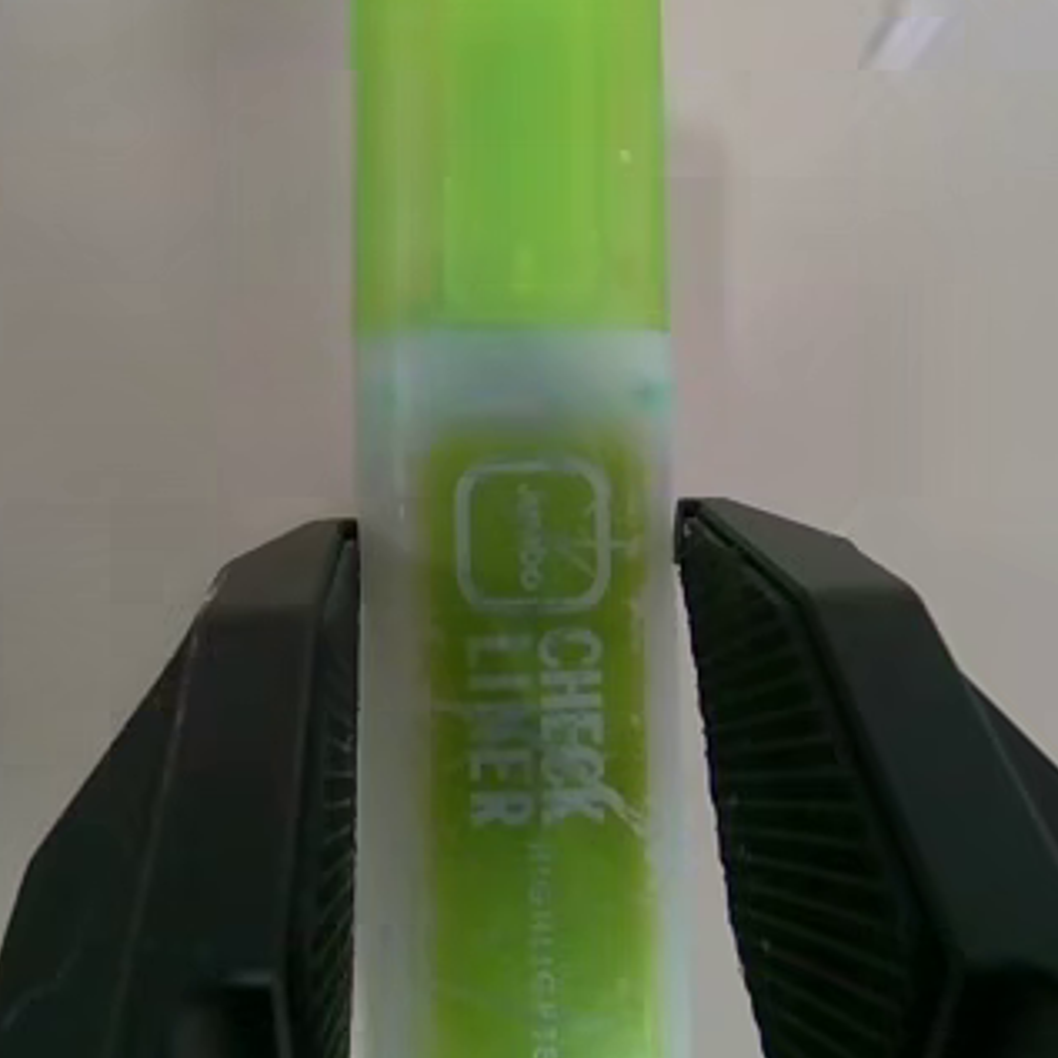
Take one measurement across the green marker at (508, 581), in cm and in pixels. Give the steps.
Real size ~ 2.1 cm
Edge pixels: (367, 585), (670, 577)
Apparent size = sqrt((670 - 367)**2 + (585 - 577)**2) = 303 px
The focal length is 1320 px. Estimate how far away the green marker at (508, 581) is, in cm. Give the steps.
Depth = focal length * real size / apparent size = 1320 * 2.1 / 303 = 9.1 cm
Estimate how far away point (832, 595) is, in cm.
7.5
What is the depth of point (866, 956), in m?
0.06
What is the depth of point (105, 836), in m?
0.06
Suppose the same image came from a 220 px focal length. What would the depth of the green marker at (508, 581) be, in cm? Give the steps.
Depth = focal length * real size / apparent size = 220 * 2.1 / 303 = 1.5 cm
